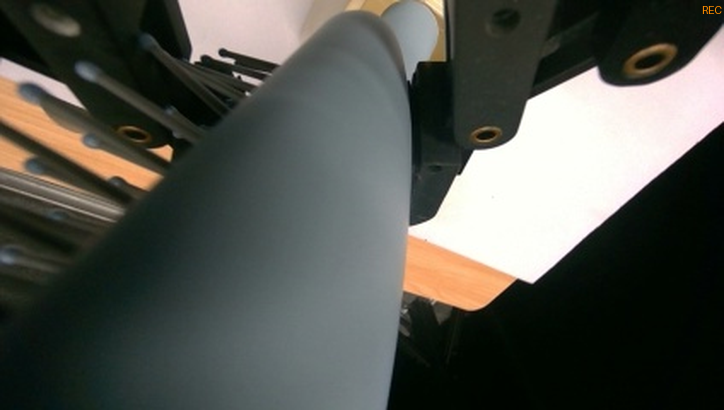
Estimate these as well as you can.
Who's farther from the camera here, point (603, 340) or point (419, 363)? point (419, 363)
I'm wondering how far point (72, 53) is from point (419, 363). 152.2 cm
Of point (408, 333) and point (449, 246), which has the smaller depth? point (449, 246)
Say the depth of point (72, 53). 5.5 cm
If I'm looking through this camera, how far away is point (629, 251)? 93.2 cm
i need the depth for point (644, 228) 91.1 cm
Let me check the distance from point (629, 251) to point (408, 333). 85.7 cm
